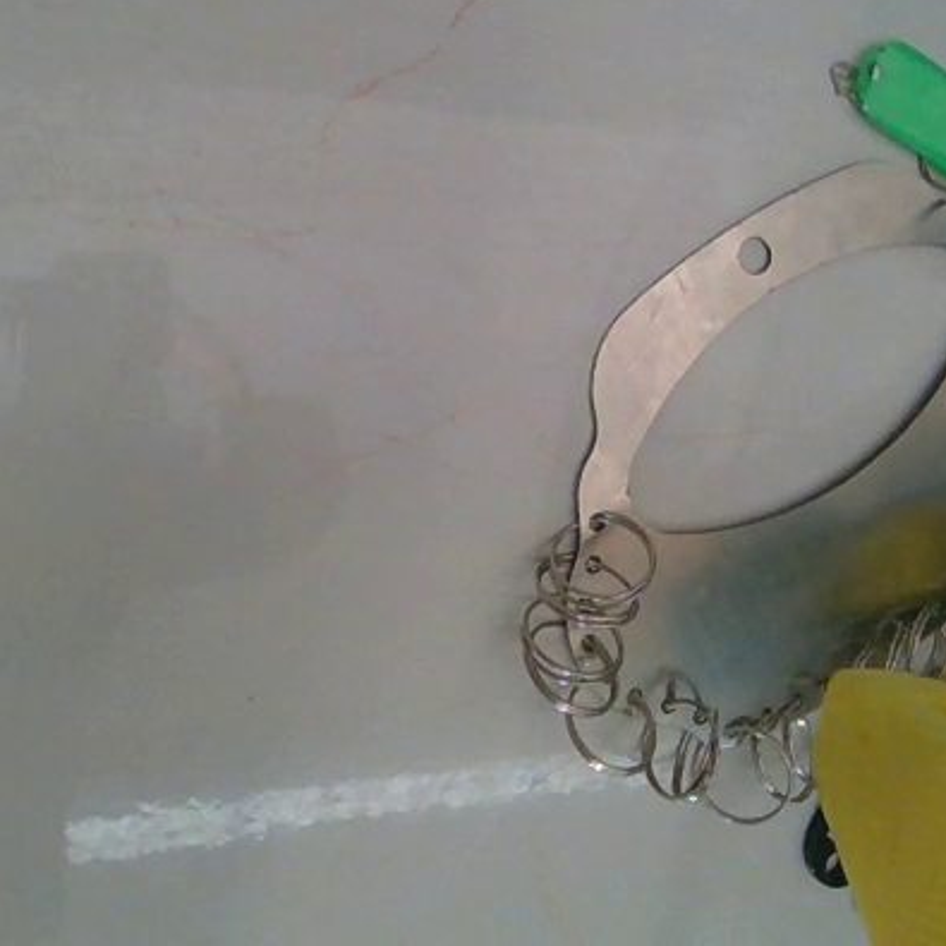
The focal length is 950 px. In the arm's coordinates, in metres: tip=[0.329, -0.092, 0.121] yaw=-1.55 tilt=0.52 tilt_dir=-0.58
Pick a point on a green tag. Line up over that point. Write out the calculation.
Green tag: at (930, 111)
Spot straight below the gripper: (237, 532)
Error right in the picture: about 0.175 m
Error up in the picture: about 0.094 m
Picture right, in the arm's axes = (cos(yaw), sin(yaw)) = (cos(-1.55), sin(-1.55)) = (0.021, -1.000)
Picture up, in the arm's axes = (-sin(yaw), cos(yaw)) = (1.000, 0.021)
Move = error right * picture right + error up * picture up = 0.175 * (0.021, -1.000) + 0.094 * (1.000, 0.021) = (0.098, -0.173) m
Goal = tip + move = (0.329, -0.092) + (0.098, -0.173) = (0.427, -0.265) m
Length of the move = sqrt(0.098^2 + (-0.173)^2) = 0.199 m
Lined up to begin with (within 0.02 m)? 0.199 >= 0.02, so no
